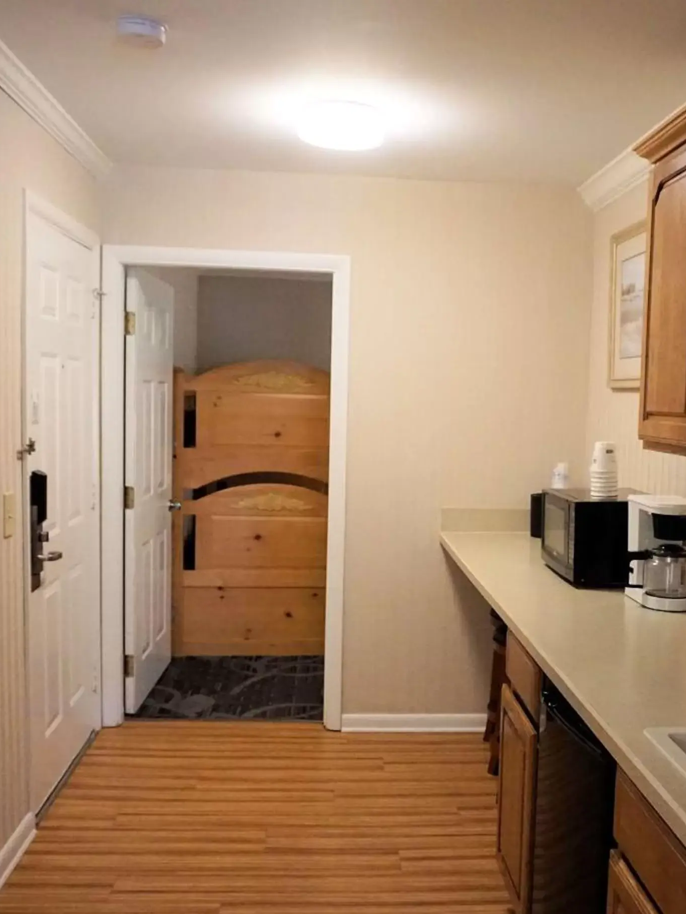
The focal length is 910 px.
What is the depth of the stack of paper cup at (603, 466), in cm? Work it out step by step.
Edge pixels: (603, 441), (603, 498)
Physical span: about 19.0 cm
Span in pixels = 498 - 441 = 57 px
Depth = focal length * physical span / span in pixels = 910 * 19.0 / 57 = 303.3 cm
